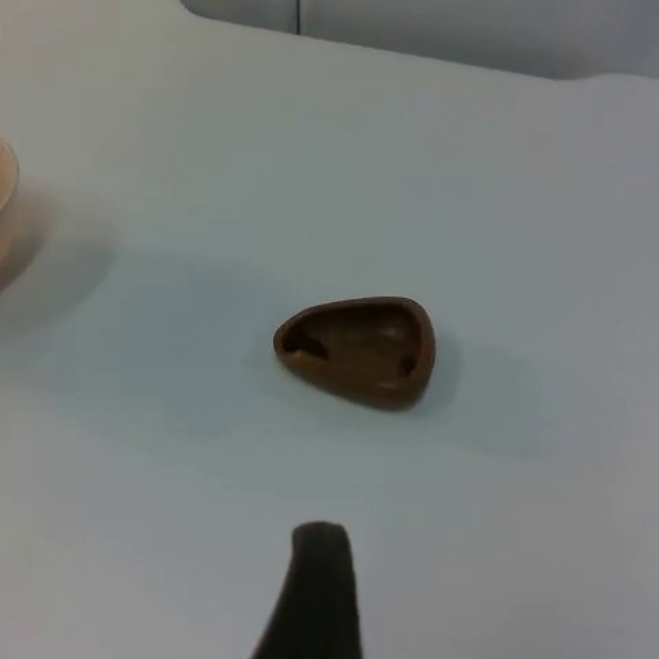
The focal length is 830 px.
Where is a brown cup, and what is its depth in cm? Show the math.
Position in the image: (359, 350)
Endpoints: (275, 353), (435, 353)
Apparent span = 435 - 275 = 160 px
True span: about 9.2 cm
Depth = focal length * true span / apparent span = 830 * 9.2 / 160 = 47.7 cm
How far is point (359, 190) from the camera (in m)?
0.612
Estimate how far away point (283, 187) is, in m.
0.619
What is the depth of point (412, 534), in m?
0.425
